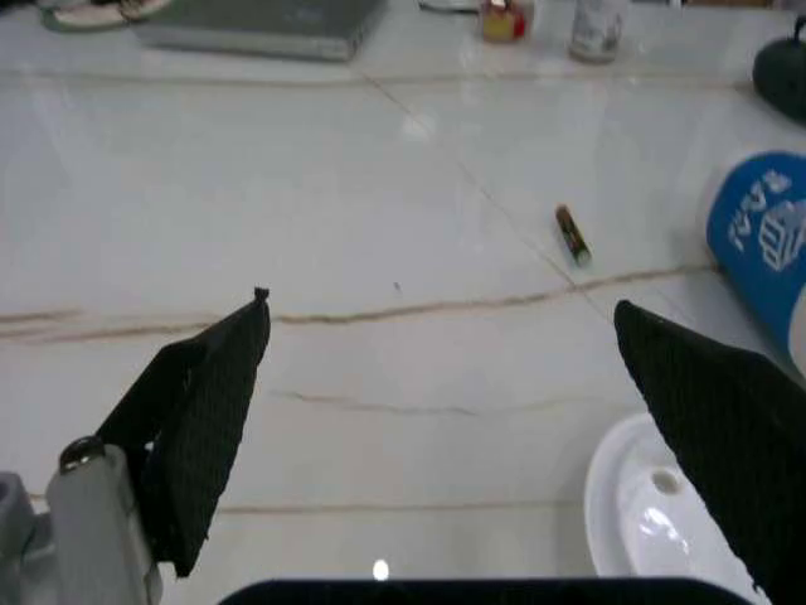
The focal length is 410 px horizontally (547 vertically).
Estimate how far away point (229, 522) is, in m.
0.200
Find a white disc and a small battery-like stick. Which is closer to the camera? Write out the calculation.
White disc: at (642, 509), depth ≈ 19.5 cm
Small battery-like stick: at (572, 236), depth ≈ 30.0 cm
Compare the depths: 19.5 < 30.0
Answer: white disc
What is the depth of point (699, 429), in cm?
8.8
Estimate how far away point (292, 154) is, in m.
0.403
